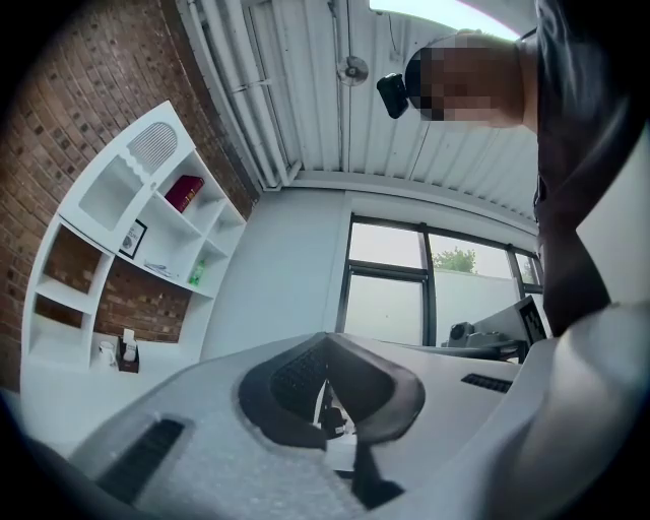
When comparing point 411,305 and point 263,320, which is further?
point 411,305

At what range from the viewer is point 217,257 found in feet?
3.421

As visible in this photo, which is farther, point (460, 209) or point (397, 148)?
point (460, 209)

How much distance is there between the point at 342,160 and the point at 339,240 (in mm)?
966

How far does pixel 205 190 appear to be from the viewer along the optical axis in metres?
0.855

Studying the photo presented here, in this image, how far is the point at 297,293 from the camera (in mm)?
1225

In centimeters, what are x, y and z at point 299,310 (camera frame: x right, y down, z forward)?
(-20.5, 41.6, 116.3)

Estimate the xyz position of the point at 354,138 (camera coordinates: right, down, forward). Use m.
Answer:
(0.302, -1.209, 1.313)

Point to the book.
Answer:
(186, 193)

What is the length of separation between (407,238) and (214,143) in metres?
2.239

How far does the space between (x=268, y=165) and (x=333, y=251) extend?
3.497 ft

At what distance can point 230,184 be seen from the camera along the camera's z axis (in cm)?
126.0

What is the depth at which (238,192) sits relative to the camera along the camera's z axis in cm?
139.5

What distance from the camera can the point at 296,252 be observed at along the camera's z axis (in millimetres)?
1393

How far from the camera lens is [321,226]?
1508 mm

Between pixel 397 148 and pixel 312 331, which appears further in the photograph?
pixel 397 148

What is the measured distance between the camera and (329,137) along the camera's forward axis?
1360 millimetres

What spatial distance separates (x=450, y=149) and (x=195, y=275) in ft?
8.397
